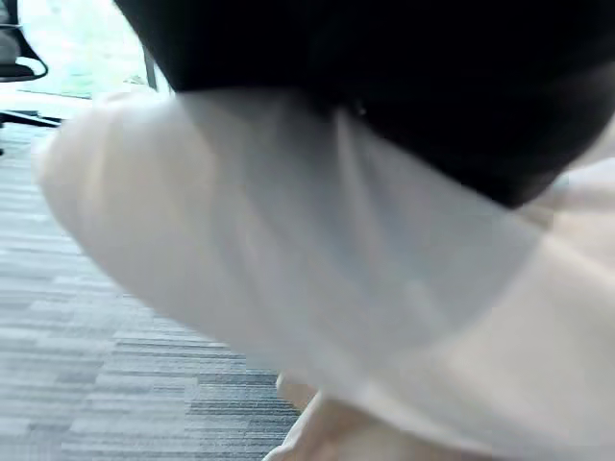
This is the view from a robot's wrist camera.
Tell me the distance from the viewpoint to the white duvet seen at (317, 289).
6.4 cm.

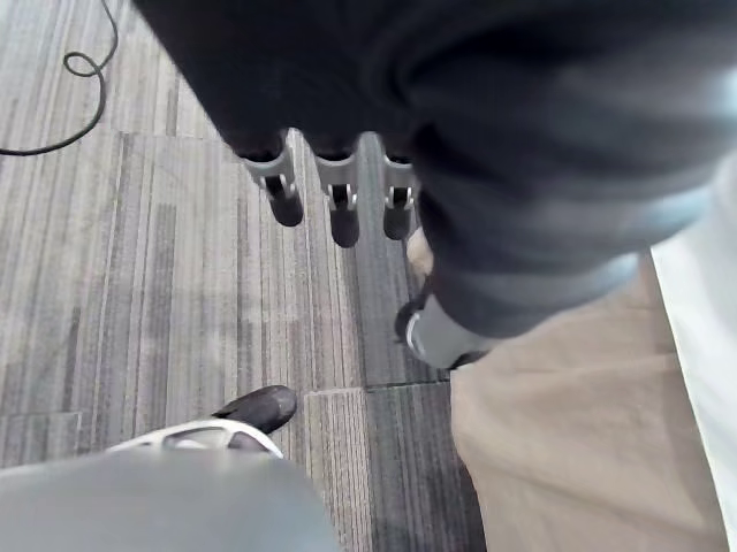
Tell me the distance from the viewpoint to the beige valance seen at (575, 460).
26.9 cm.

